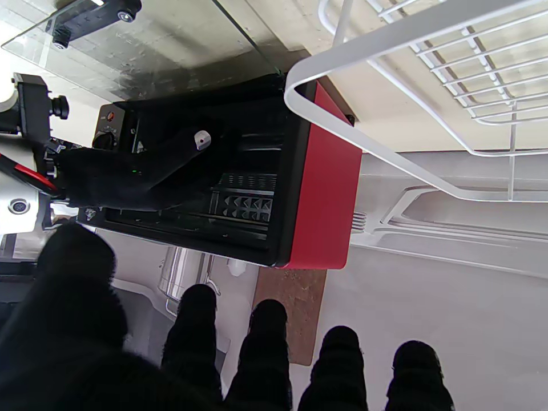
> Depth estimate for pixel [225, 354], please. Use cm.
Close to 65.2 cm.
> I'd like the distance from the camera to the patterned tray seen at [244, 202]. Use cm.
Looks like 28.9 cm.
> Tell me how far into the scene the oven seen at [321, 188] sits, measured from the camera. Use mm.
Roughly 302 mm from the viewpoint.
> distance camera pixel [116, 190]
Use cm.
Roughly 24.9 cm.
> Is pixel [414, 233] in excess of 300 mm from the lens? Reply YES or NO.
YES
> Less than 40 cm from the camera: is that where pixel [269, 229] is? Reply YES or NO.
YES
